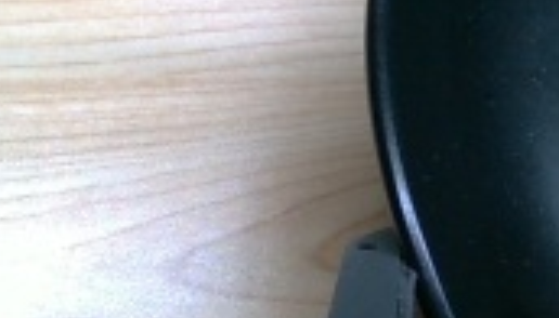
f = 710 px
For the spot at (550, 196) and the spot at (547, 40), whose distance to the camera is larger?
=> spot at (547, 40)
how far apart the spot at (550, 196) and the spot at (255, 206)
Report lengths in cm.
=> 6.0
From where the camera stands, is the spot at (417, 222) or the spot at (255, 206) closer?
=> spot at (417, 222)
